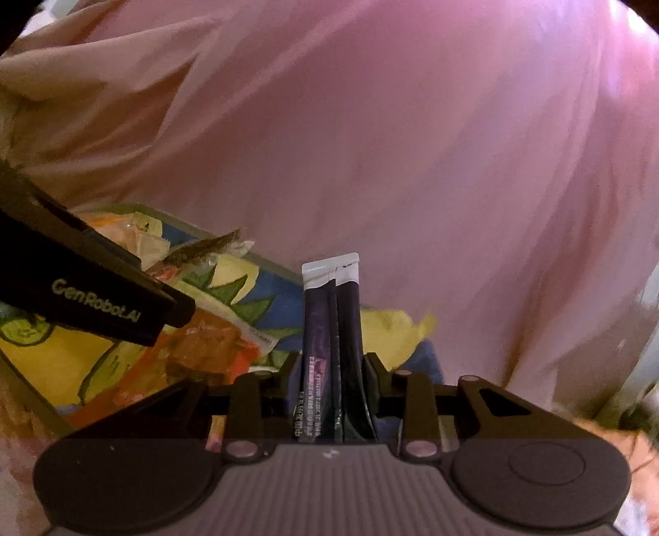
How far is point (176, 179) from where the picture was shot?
0.359m

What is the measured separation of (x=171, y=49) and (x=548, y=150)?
19.59 inches

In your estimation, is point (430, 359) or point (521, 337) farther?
point (521, 337)

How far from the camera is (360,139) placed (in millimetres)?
332

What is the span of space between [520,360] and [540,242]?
7.44 inches

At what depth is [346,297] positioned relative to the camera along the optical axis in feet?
0.558

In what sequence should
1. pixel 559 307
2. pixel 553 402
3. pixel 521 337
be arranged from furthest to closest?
pixel 553 402, pixel 521 337, pixel 559 307

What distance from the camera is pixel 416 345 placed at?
0.286 metres

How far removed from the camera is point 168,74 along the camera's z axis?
24.9cm

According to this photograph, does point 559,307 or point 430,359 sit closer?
point 430,359

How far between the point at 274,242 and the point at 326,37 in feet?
1.008

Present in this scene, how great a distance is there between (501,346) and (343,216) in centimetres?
32.8

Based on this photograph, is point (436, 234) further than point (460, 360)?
No

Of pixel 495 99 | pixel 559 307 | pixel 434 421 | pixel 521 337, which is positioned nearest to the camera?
pixel 434 421

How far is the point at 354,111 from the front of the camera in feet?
1.083

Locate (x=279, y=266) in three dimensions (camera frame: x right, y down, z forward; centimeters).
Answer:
(-5.8, -2.3, 33.7)

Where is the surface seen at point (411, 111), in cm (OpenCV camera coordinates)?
(9.5, -20.6, 30.9)

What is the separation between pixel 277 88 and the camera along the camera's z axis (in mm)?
347

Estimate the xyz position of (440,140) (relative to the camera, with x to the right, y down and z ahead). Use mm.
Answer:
(127, -170, 310)

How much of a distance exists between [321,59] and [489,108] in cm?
23.0

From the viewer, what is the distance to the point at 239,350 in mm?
194

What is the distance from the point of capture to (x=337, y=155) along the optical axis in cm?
34.1

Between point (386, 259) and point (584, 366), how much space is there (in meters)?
0.516
